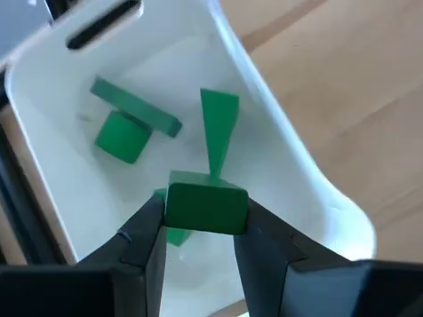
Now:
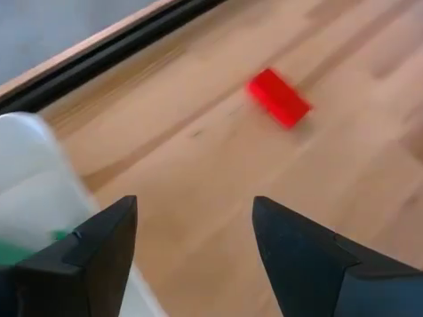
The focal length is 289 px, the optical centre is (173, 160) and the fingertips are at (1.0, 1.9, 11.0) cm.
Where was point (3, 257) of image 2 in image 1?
[153, 120]
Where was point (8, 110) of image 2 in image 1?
out of view
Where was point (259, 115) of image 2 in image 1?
out of view
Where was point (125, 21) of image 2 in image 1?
out of view
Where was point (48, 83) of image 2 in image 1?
out of view
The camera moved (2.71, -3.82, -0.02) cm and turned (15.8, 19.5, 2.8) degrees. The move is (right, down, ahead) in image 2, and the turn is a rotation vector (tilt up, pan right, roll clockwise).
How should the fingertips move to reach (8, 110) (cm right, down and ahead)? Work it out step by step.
In image 1: out of view, so can't triangulate
Depth ≈ 24.6 cm
Right of the camera ≈ -14.2 cm
Down from the camera ≈ -4.3 cm
Offset = (right, down, depth) − fingertips = (-14.2, -4.3, 24.6) − (1.0, 1.9, 11.0) = (-15.2, -6.2, 13.6) cm
If I closed now, would that point be between the fingertips? no
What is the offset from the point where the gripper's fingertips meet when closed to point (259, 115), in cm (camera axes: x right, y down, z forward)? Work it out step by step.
In image 1: out of view, so can't triangulate
Depth ≈ 28.1 cm
Right of the camera = (x − centre x) × depth / focal length = (259 − 173) × 28.1 / 289 = 8.4 cm
Down from the camera = (y − centre y) × depth / focal length = (115 − 160) × 28.1 / 289 = -4.4 cm
Offset = (right, down, depth) − fingertips = (8.4, -4.4, 28.1) − (1.0, 1.9, 11.0) = (7.4, -6.3, 17.1) cm
If I closed now, would that point be between the fingertips? no
